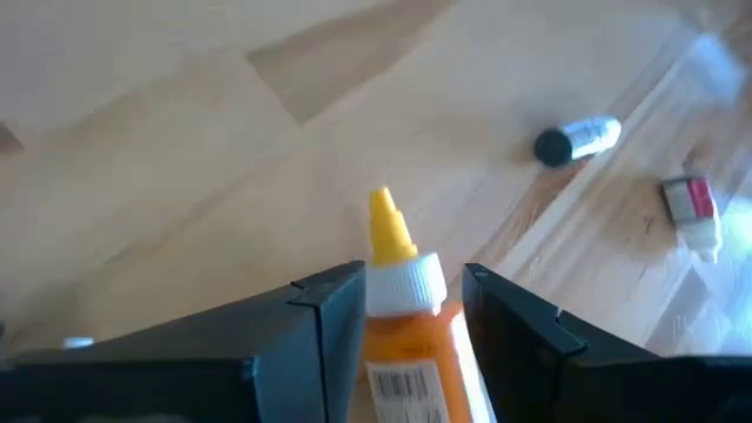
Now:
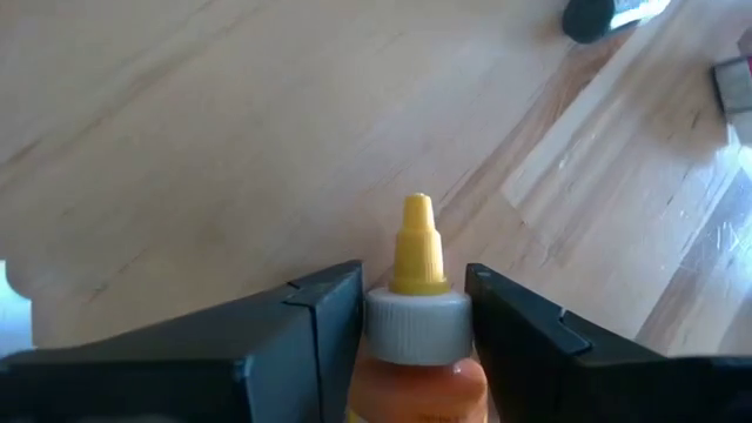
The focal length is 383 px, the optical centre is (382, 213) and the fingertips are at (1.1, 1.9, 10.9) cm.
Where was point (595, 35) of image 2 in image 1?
[560, 162]
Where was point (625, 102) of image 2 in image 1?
[586, 214]
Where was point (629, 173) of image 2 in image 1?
[592, 273]
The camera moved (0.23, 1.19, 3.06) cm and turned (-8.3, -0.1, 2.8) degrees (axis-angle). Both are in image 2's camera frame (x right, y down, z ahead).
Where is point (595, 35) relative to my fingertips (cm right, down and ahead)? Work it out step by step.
Same point in image 1: (560, 162)
Lens distortion: small
Corrected for the turn = (560, 162) rotated by (8.3, 0.1, -2.8) degrees = (562, 95)
Parallax in y = 95 - 35 = 60 px
Pixels from centre = 95 - 213 = -118 px
Depth = (focal length * move down - pixels from centre * move ahead) / parallax = (383 * 1.19 - (-118) * 3.06) / 60 = (455.77 - (-361.08)) / 60 = 816.85 / 60 = 13.6 cm
Right of the camera ≈ 7.7 cm
Down from the camera ≈ -6.4 cm
From the fingertips = (right, down, depth) - fingertips = (7.7, -6.4, 13.6) - (1.1, 1.9, 10.9) = (6.6, -8.3, 2.7) cm
Is that point where the fingertips would close? no
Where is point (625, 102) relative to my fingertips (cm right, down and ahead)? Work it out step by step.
Same point in image 1: (586, 214)
Lens distortion: small
Corrected for the turn = (586, 214) rotated by (8.3, 0.1, -2.8) degrees = (588, 148)
Parallax in y = 148 - 102 = 46 px
Pixels from centre = 148 - 213 = -65 px
Depth = (focal length * move down - pixels from centre * move ahead) / parallax = (383 * 1.19 - (-65) * 3.06) / 46 = (455.77 - (-198.9)) / 46 = 654.67 / 46 = 14.2 cm
Right of the camera = (x - centre x) * depth / focal length = (625 - 382) * 14.2 / 383 = 9.0 cm
Down from the camera = (y - centre y) * depth / focal length = (102 - 213) * 14.2 / 383 = -4.1 cm
From the fingertips = (right, down, depth) - fingertips = (9.0, -4.1, 14.2) - (1.1, 1.9, 10.9) = (7.9, -6.0, 3.3) cm
Is that point where the fingertips would close? no
